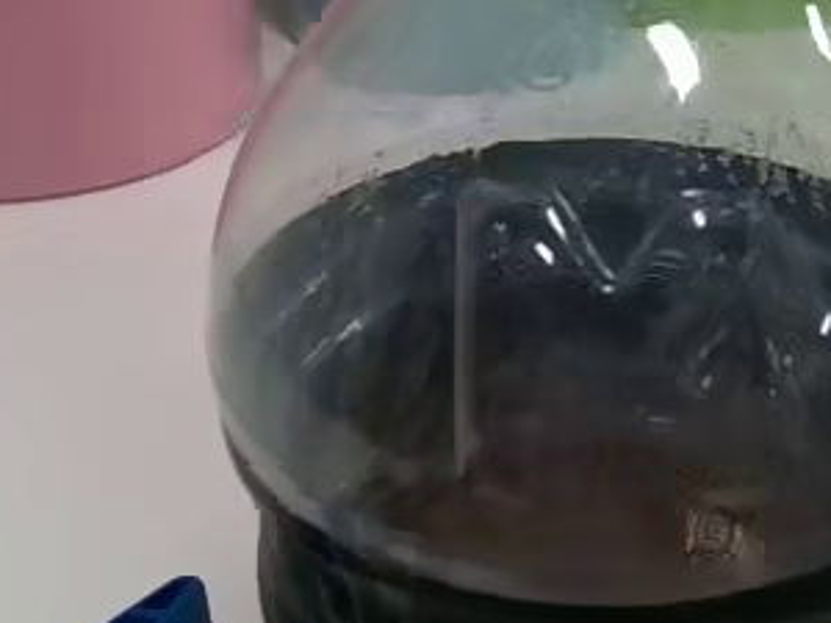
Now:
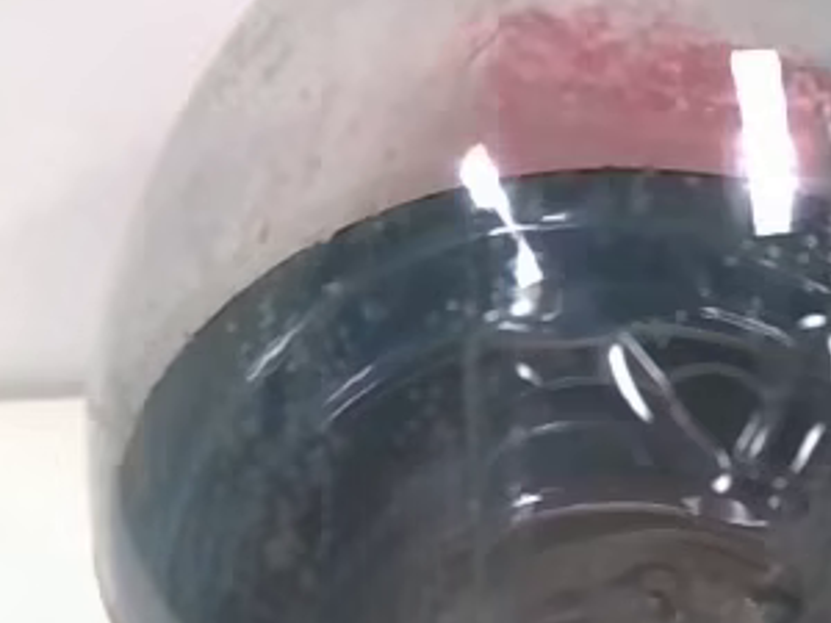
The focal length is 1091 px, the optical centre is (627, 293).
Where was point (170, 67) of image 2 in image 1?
out of view
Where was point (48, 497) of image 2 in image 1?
out of view
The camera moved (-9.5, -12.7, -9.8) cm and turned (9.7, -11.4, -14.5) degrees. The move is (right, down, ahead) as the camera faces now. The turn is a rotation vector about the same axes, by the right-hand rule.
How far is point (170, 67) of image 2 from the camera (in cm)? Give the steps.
In image 1: out of view, so can't triangulate
Depth by eye ≈ 48.8 cm
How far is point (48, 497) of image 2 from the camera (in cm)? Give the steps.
In image 1: out of view, so can't triangulate
Depth by eye ≈ 47.2 cm
